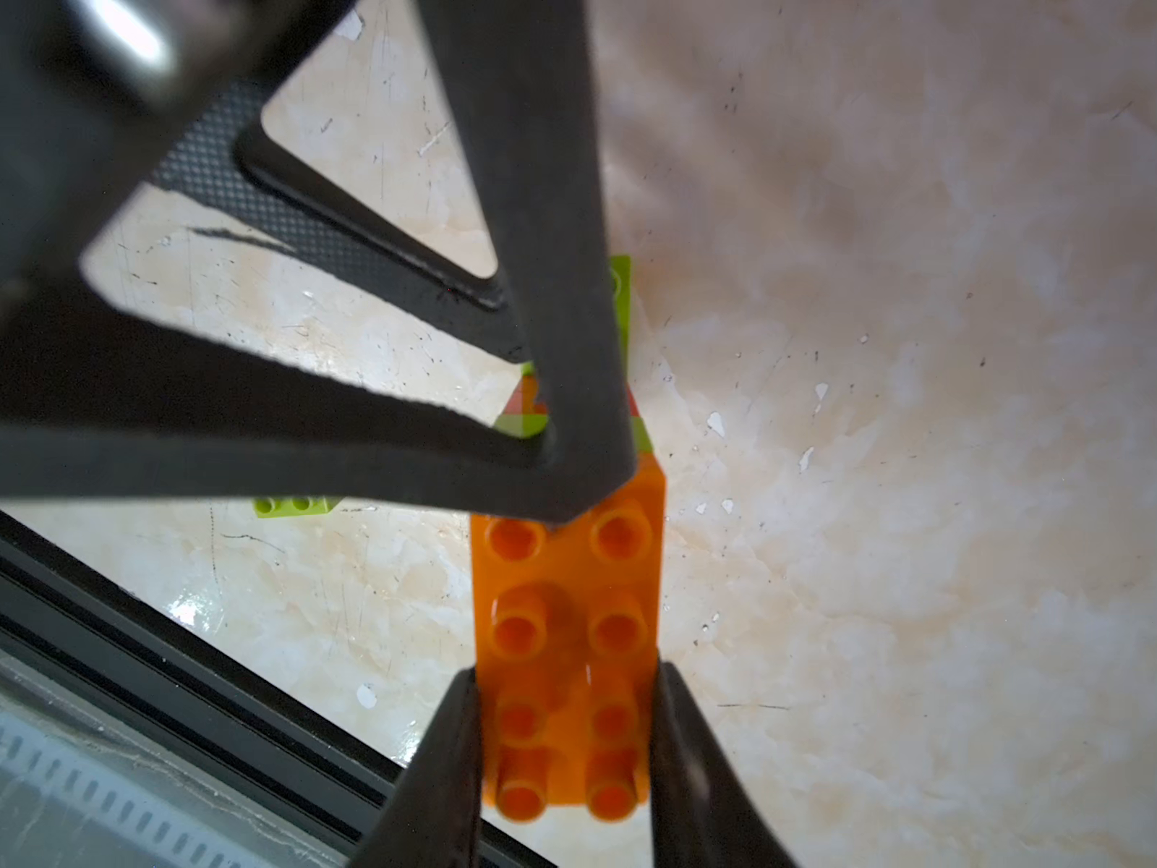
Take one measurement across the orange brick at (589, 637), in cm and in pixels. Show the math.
True span ≈ 3.0 cm
Opposite edges: (476, 637), (656, 637)
Span in pixels = 656 − 476 = 180 px
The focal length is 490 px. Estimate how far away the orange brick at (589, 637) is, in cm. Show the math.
Distance = focal length × true span / span in pixels = 490 × 3.0 / 180 = 8.2 cm
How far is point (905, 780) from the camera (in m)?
0.245
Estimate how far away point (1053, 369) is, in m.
0.193
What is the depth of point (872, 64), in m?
0.170
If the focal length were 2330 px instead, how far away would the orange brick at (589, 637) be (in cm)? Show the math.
Distance = focal length × true span / span in pixels = 2330 × 3.0 / 180 = 38.8 cm
